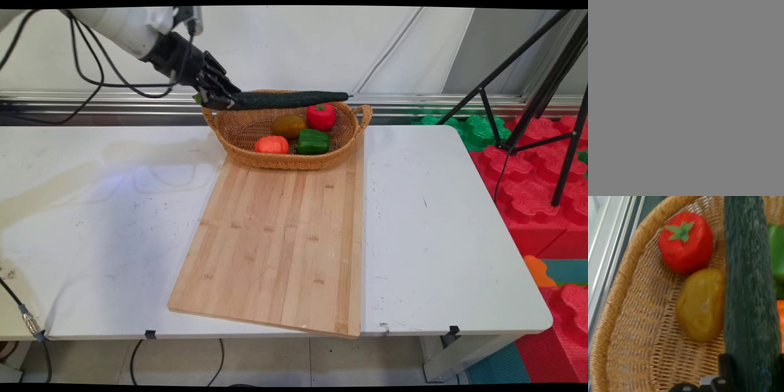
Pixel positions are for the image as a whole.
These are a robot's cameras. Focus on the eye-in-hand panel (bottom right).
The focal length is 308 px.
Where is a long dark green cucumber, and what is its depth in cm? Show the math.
Location: (749, 297)
Opposite edges: (724, 309), (776, 305)
Size in the image = √((776 - 724)² + (309 - 305)²) = 52 px
Real size ≈ 3.1 cm
Depth = focal length · real size / size in the image = 308 · 3.1 / 52 = 18.4 cm
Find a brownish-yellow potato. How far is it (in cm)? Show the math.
Location: (700, 305)
Opposite edges: (697, 341), (702, 269)
Size in the image = √((702 - 697)² + (341 - 269)²) = 72 px
Real size ≈ 8.8 cm
Depth = focal length · real size / size in the image = 308 · 8.8 / 72 = 37.6 cm
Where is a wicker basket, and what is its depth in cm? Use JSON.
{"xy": [632, 349], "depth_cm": 40.7}
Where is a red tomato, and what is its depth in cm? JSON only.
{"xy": [686, 241], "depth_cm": 39.8}
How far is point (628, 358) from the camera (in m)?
0.40
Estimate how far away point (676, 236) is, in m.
0.40
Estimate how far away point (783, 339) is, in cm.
30.7
